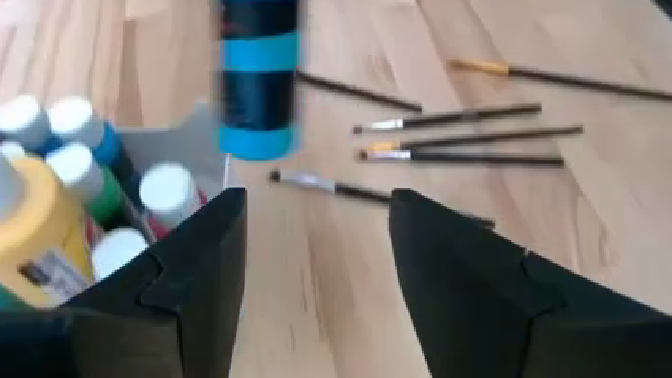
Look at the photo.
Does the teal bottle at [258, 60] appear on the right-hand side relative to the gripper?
No
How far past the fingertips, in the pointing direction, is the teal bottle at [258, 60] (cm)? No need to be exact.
Roughly 8 cm
